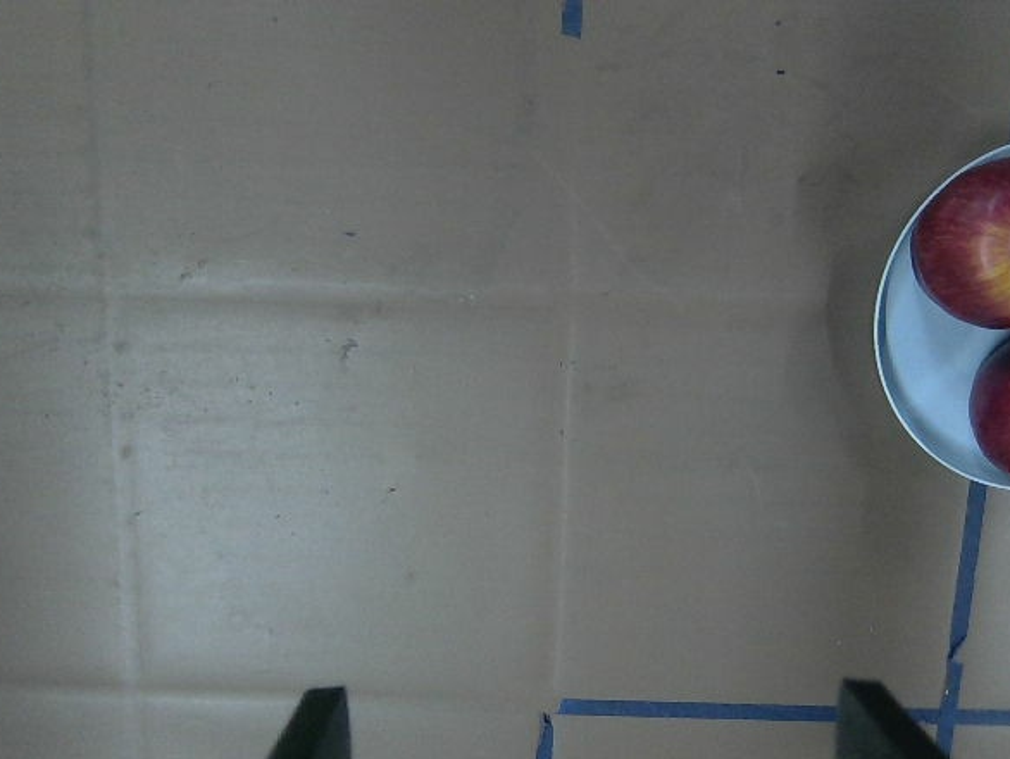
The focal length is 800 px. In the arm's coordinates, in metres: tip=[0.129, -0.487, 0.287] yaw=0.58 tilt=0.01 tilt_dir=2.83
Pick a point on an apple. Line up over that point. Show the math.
Apple: pixel (995, 237)
Spot straight below the gripper: (555, 464)
Error right in the picture ~ 0.196 m
Error up in the picture ~ 0.111 m
Picture right, in the arm's axes = (cos(yaw), sin(yaw)) = (cos(0.58), sin(0.58)) = (0.836, 0.548)
Picture up, in the arm's axes = (-sin(yaw), cos(yaw)) = (-0.548, 0.836)
Move = error right * picture right + error up * picture up = 0.196 * (0.836, 0.548) + 0.111 * (-0.548, 0.836) = (0.103, 0.200) m
Target = tip + move = (0.129, -0.487) + (0.103, 0.200) = (0.232, -0.287) m
Length of the move = sqrt(0.103**2 + 0.200**2) = 0.225 m
Lined up already (within 0.02 m)? 0.225 >= 0.02, so no
